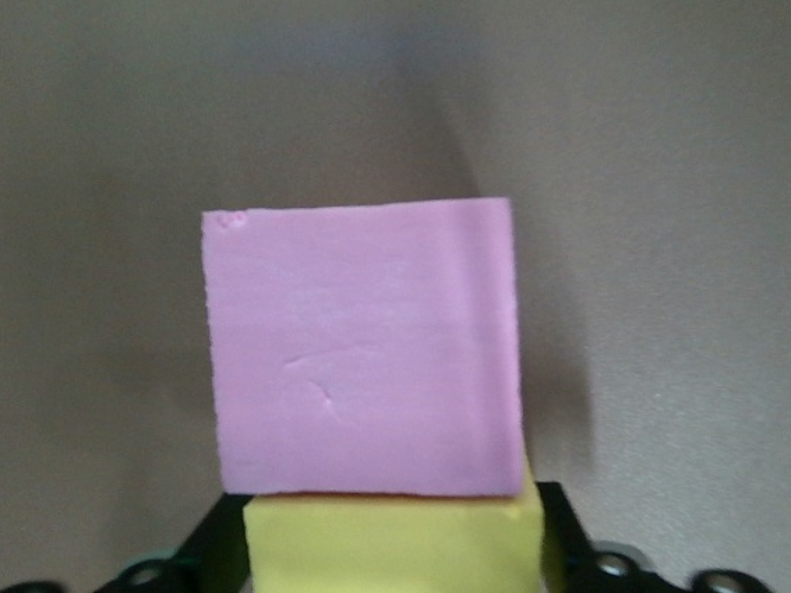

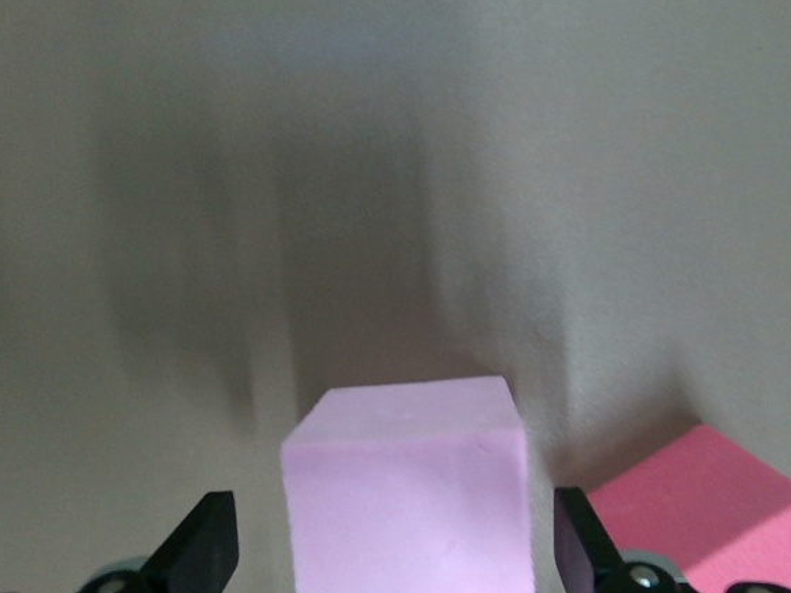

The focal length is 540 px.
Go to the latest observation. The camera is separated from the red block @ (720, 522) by 142 millimeters.
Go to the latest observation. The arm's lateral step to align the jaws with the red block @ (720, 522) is 87 millimeters to the right.
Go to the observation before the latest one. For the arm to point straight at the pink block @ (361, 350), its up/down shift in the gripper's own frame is 55 millimeters up.
